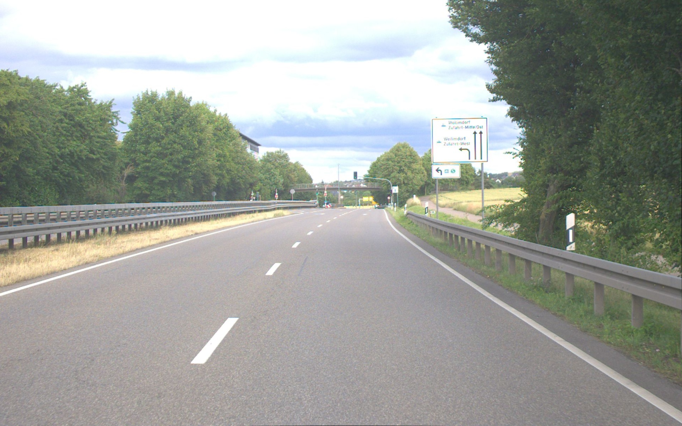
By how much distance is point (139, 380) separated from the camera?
9876 millimetres

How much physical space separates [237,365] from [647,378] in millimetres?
3563

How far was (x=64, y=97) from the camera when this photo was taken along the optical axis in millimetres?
76288

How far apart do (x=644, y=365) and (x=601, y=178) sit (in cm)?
1830

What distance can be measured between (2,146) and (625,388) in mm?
62494

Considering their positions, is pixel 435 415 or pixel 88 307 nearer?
pixel 435 415

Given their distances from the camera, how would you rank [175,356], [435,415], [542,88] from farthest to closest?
[542,88] > [175,356] > [435,415]

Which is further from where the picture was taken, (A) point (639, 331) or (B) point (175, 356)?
(A) point (639, 331)

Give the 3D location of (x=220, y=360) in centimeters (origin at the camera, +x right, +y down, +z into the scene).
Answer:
(-108, 138, 1118)

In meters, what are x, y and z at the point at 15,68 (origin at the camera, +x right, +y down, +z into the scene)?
(-19.98, -8.60, 75.24)

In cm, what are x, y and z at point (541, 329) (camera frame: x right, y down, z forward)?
(230, 135, 1377)

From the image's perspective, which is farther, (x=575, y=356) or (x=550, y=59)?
(x=550, y=59)

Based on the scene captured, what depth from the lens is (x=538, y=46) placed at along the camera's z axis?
99.1 ft

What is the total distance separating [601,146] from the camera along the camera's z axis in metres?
28.9

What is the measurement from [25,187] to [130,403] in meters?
67.5

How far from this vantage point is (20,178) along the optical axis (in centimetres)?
7358

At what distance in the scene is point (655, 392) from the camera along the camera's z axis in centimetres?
943

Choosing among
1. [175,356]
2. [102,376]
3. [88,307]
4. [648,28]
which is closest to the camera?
[102,376]

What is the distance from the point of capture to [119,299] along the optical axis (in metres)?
17.2

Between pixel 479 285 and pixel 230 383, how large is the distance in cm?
1086

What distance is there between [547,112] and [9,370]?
26.9 meters

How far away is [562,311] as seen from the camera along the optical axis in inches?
632

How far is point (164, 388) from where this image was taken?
9.51 m
